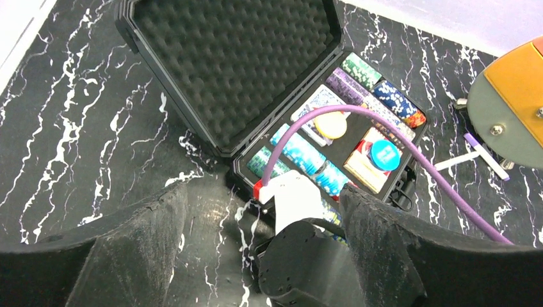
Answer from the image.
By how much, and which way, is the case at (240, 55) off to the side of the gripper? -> Left by 1.3 inches.
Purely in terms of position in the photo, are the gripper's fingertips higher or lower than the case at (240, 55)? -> Lower.
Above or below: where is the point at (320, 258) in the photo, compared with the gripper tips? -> Below.
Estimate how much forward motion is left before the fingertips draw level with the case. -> ~10.7 inches.
